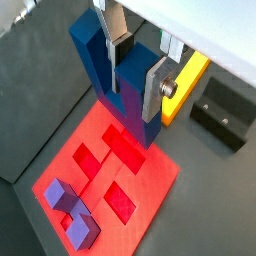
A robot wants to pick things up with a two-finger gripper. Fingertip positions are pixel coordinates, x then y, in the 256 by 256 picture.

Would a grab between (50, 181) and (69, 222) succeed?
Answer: Yes

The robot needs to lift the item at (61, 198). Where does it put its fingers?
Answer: [[60, 225], [63, 170]]

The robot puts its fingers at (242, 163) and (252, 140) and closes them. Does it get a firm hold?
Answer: No

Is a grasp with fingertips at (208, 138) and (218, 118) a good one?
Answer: Yes

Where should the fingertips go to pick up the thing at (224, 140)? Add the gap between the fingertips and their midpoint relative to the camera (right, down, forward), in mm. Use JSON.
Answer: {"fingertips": [[211, 140], [226, 122]], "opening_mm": 52, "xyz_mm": [216, 4, 359]}

